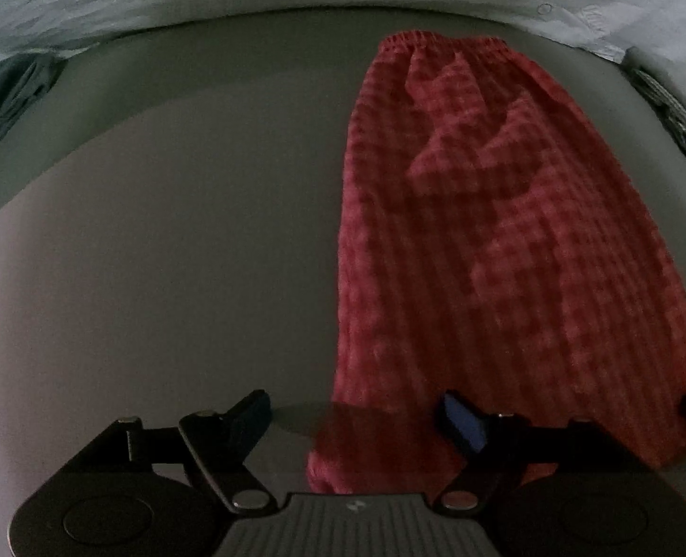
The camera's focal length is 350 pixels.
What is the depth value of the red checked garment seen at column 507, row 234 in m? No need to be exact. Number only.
0.18
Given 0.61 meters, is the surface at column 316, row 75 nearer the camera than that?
Yes.
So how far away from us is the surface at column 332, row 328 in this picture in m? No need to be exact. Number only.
0.18
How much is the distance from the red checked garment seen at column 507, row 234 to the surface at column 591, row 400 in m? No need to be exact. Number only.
0.10
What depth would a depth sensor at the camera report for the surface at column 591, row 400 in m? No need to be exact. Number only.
0.14
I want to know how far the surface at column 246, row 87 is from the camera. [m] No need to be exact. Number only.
0.27
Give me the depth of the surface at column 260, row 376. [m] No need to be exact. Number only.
0.17
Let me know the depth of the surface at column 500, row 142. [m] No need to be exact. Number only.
0.20
